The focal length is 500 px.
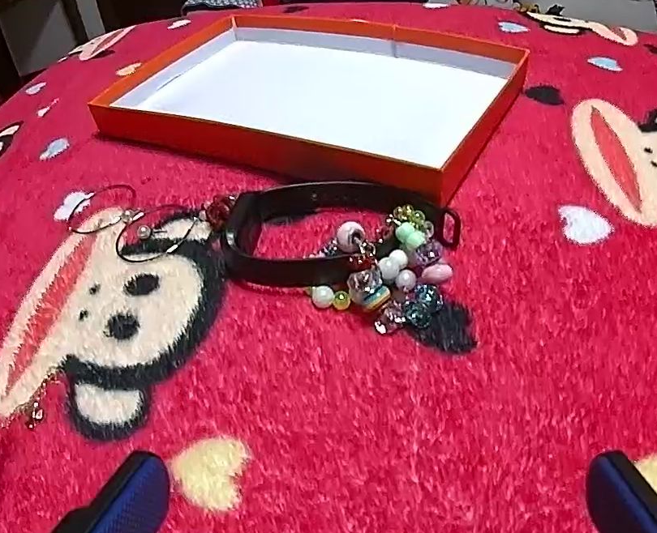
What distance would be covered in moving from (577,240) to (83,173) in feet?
1.11

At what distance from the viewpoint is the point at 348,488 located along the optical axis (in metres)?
0.16

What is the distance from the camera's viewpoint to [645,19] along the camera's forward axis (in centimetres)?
133.8

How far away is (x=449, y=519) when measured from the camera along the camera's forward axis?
0.15 m

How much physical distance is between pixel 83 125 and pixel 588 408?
1.478 feet

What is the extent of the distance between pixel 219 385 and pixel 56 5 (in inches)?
116.04

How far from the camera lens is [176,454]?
0.582ft

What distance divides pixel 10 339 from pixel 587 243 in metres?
0.32

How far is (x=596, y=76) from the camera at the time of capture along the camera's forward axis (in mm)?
363

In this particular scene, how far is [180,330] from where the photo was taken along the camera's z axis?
0.727ft

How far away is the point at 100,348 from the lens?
8.70 inches

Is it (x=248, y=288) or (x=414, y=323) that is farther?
(x=248, y=288)

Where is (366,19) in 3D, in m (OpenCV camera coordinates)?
(0.035, -0.273, 0.498)

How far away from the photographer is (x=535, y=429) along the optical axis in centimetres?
16.5

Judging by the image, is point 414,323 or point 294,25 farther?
point 294,25

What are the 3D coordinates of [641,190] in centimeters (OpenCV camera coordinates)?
(18.8, -5.1, 25.7)

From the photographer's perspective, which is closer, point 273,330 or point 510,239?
point 273,330

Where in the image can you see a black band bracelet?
(301, 249)
